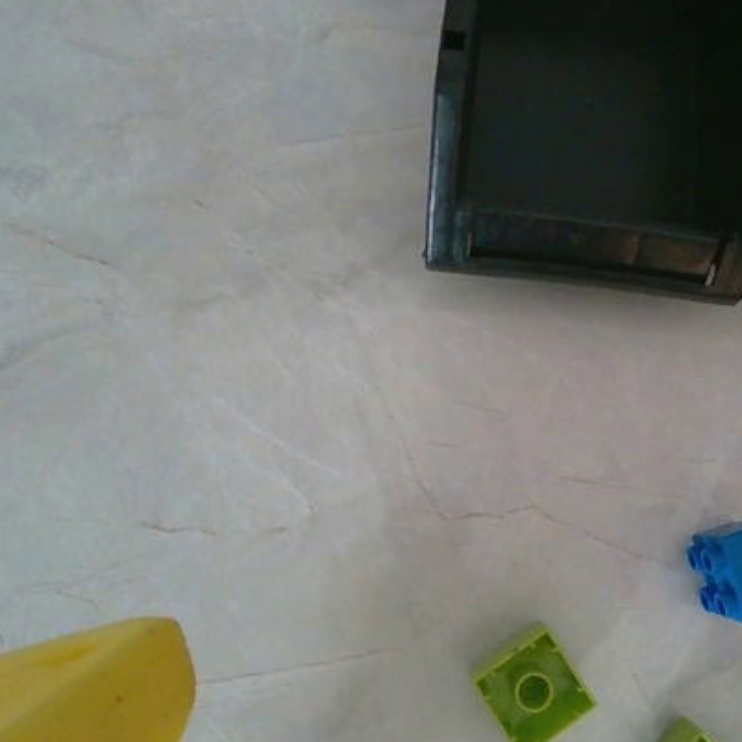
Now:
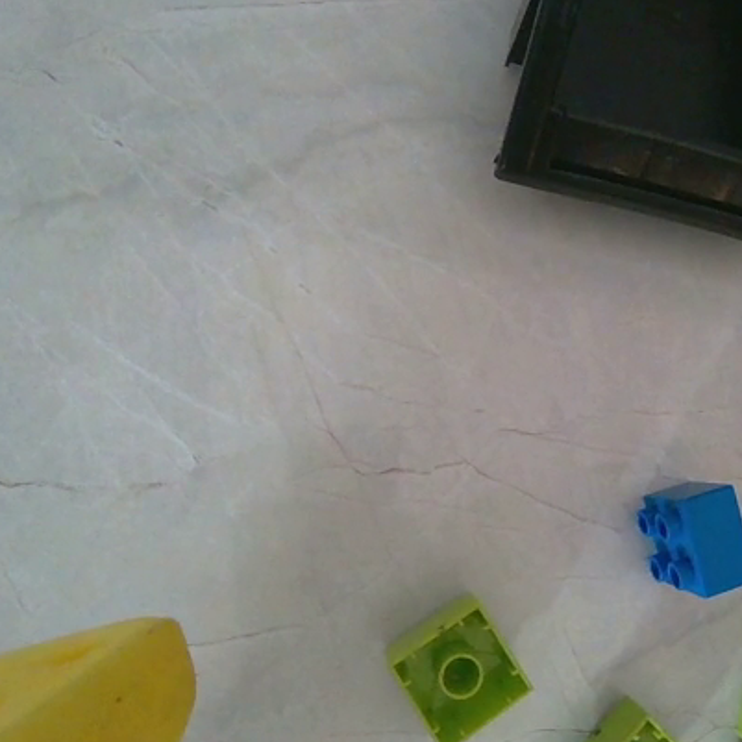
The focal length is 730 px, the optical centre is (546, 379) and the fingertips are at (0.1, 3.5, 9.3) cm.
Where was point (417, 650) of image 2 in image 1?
[495, 669]
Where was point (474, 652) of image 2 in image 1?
[545, 671]
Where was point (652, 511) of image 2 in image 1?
[699, 548]
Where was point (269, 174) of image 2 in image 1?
[366, 271]
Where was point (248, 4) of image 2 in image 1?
[349, 135]
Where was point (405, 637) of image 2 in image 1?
[486, 659]
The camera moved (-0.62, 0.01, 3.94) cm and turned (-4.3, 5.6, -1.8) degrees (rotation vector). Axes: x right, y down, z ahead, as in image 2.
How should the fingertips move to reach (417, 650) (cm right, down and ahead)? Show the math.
In image 1: (495, 669)
Lens distortion: small
With the camera's turn undone = (495, 669) rotated by (4.3, -5.6, 1.8) degrees = (417, 608)
Disparity in y = 608 - 650 = -42 px
Pixels from centre = 608 - 379 = 229 px
Depth = (focal length * move down - pixels from centre * move ahead) / disparity = (730 * 0.01 - 229 * 3.94) / (-42) = (7.3 - 902.26) / (-42) = -894.96 / (-42) = 21.3 cm
Right of the camera = (x - centre x) * depth / focal length = (417 - 546) * 21.3 / 730 = -3.8 cm
Down from the camera = (y - centre y) * depth / focal length = (650 - 379) * 21.3 / 730 = 7.9 cm
From the fingertips = (right, down, depth) - fingertips = (-3.8, 7.9, 21.3) - (0.1, 3.5, 9.3) = (-3.9, 4.4, 12.0) cm
Between the fingers? no
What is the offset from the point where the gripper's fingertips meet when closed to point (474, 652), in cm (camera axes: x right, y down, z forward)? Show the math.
In image 1: (545, 671)
Lens distortion: small
With the camera's turn undone = (545, 671) rotated by (4.3, -5.6, 1.8) degrees = (466, 609)
Disparity in y = 609 - 652 = -43 px
Pixels from centre = 609 - 379 = 230 px
Depth = (focal length * move down - pixels from centre * move ahead) / disparity = (730 * 0.01 - 230 * 3.94) / (-43) = (7.3 - 906.2) / (-43) = -898.9 / (-43) = 20.9 cm
Right of the camera = (x - centre x) * depth / focal length = (474 - 546) * 20.9 / 730 = -2.1 cm
Down from the camera = (y - centre y) * depth / focal length = (652 - 379) * 20.9 / 730 = 7.8 cm
From the fingertips = (right, down, depth) - fingertips = (-2.1, 7.8, 20.9) - (0.1, 3.5, 9.3) = (-2.2, 4.3, 11.6) cm
Between the fingers? no
